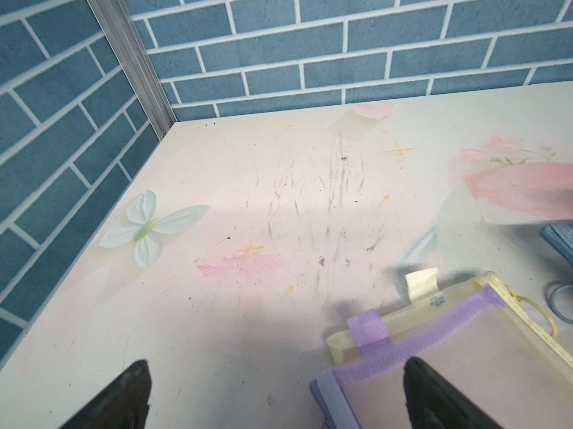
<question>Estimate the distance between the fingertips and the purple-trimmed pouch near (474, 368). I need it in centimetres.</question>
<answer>13.0 cm</answer>
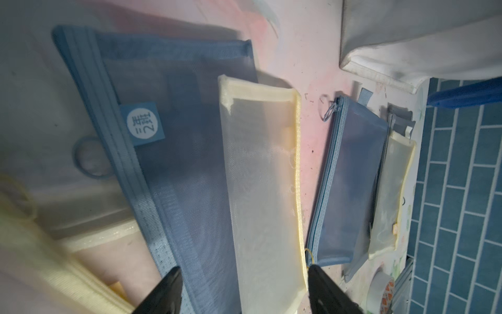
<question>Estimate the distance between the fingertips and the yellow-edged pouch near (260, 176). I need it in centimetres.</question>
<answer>8.8 cm</answer>
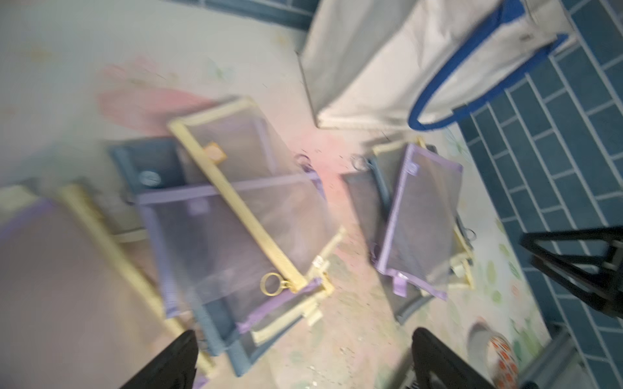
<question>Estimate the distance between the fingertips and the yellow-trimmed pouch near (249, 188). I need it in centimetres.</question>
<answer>21.4 cm</answer>
